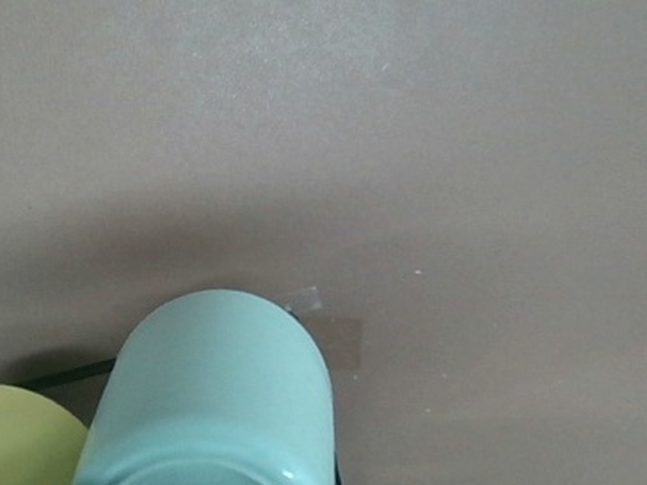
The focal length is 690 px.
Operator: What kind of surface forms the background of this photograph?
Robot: A plain greyish-brown surface
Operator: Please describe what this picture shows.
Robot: A mint-green cup with its base towards the camera is seen against a plain greyish-brown surface, with part of a rounded yellow-green object and a thin dark bar to its left.
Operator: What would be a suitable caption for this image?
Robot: Mint-green cup beside a yellow-green object
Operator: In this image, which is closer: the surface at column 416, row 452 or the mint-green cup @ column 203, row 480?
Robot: Should be the mint-green cup @ column 203, row 480.
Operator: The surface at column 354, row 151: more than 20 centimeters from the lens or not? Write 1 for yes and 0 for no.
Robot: 1
